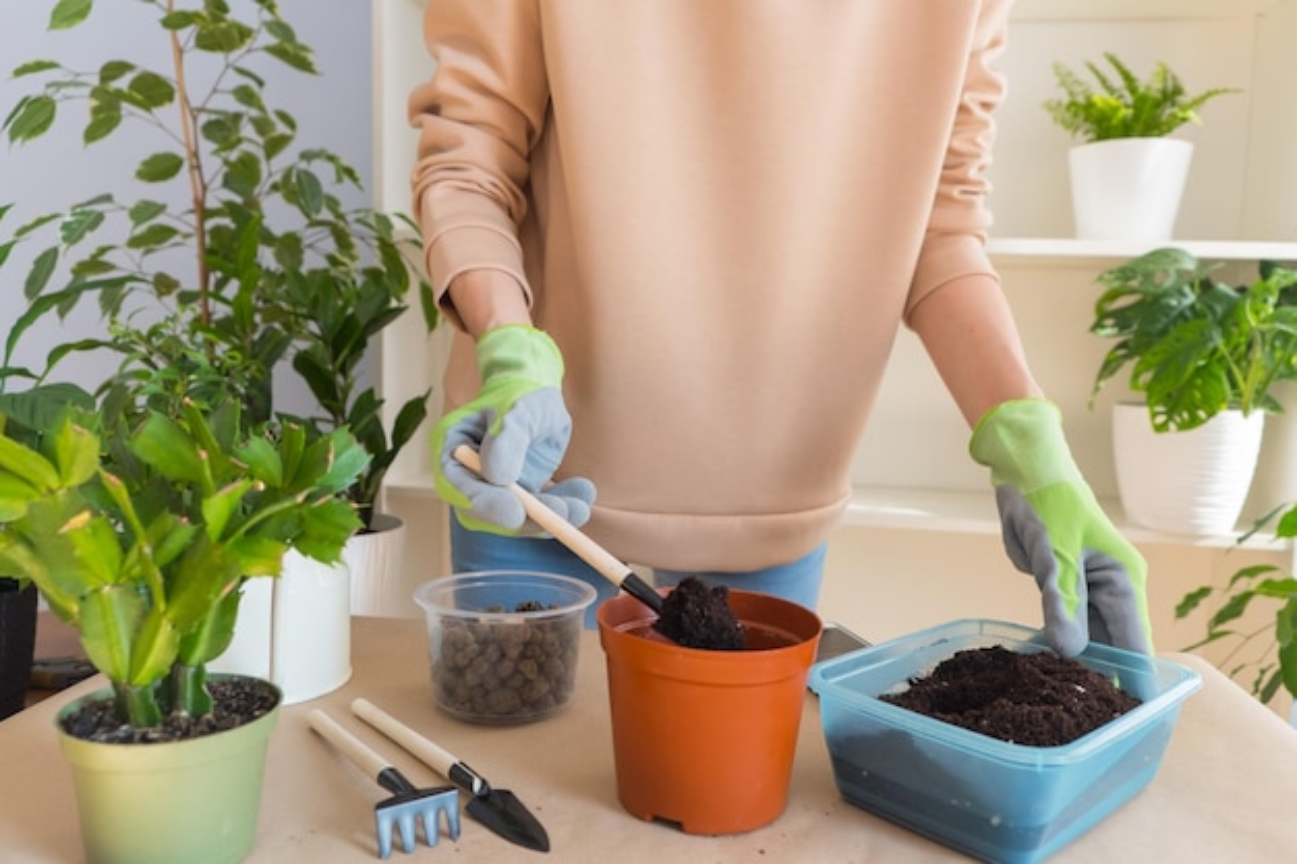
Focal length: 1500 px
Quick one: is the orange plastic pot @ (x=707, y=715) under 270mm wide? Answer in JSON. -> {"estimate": true}
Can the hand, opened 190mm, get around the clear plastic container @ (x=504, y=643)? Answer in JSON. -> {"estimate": true}
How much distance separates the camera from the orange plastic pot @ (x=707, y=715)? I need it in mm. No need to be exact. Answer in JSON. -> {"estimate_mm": 830}
